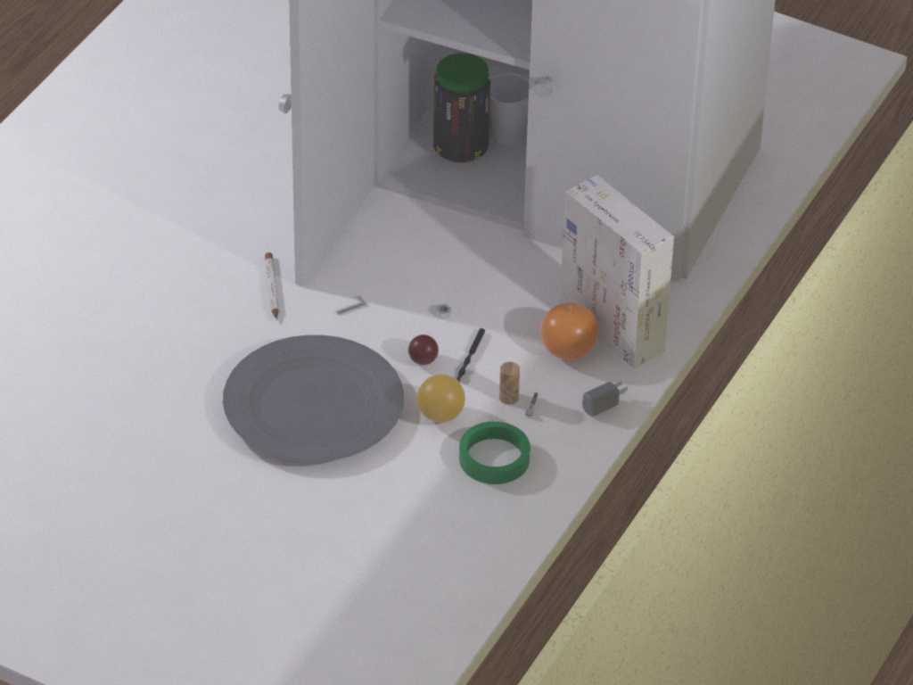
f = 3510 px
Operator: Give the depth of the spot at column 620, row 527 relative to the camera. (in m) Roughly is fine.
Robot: Maybe 6.0 m.
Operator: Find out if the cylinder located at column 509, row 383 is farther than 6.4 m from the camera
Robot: nope
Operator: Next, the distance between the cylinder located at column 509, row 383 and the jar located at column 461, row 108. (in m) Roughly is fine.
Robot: Best guess: 0.5 m.
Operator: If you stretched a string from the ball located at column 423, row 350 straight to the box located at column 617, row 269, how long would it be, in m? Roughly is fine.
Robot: About 0.3 m.
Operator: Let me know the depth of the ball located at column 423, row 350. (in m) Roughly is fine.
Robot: The ball located at column 423, row 350 sits about 4.9 m away.
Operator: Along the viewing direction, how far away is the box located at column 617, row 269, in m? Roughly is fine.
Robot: Around 4.8 m.
